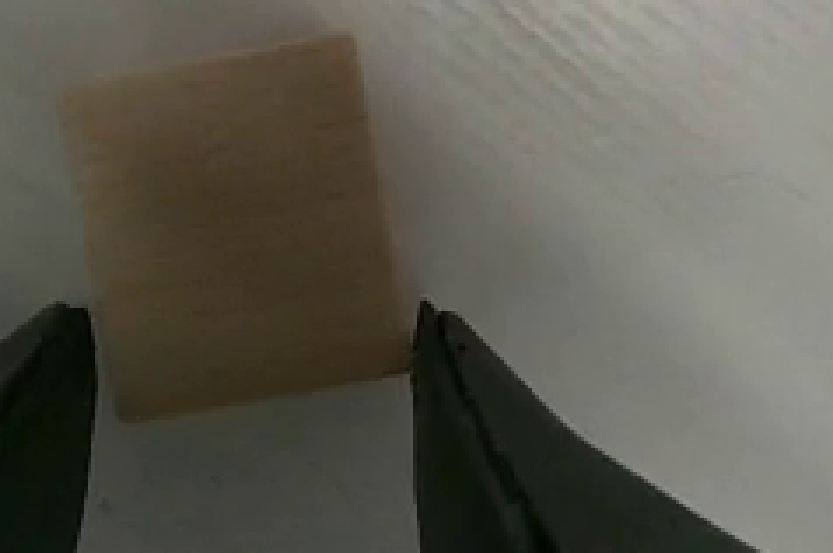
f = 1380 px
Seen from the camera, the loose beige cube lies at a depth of 0.146 metres.
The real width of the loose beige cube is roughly 0.032 metres.
